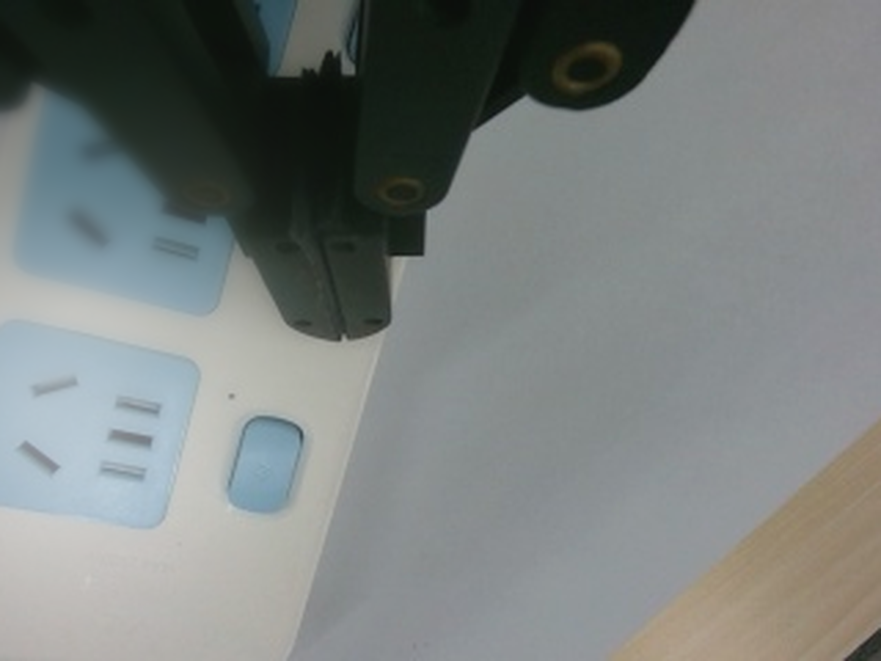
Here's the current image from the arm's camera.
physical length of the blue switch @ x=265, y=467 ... 1.9 cm
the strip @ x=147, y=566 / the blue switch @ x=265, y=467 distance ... 3.0 cm
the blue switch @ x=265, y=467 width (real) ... 1.1 cm
